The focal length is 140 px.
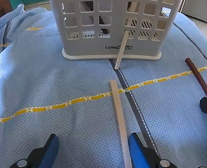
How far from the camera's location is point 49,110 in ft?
0.453

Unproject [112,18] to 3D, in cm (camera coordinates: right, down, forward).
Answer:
(1.0, -7.1, 14.1)

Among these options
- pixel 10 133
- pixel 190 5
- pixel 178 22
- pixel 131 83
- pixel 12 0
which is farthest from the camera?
pixel 190 5

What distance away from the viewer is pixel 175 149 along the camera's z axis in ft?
0.393

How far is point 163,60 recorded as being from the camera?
0.194 m

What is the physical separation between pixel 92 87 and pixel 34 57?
0.318 feet

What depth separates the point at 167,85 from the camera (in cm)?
16.8

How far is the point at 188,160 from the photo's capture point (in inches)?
4.44

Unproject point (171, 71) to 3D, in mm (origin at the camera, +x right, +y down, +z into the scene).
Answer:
(96, -20, 182)

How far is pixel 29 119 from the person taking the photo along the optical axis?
0.130 m

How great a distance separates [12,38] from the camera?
0.675 feet

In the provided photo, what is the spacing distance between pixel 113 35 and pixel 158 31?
5.4 cm

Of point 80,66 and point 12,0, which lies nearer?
point 80,66

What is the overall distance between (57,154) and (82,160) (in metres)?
0.024

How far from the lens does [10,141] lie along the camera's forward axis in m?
0.113

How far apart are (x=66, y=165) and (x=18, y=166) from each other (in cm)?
5.3
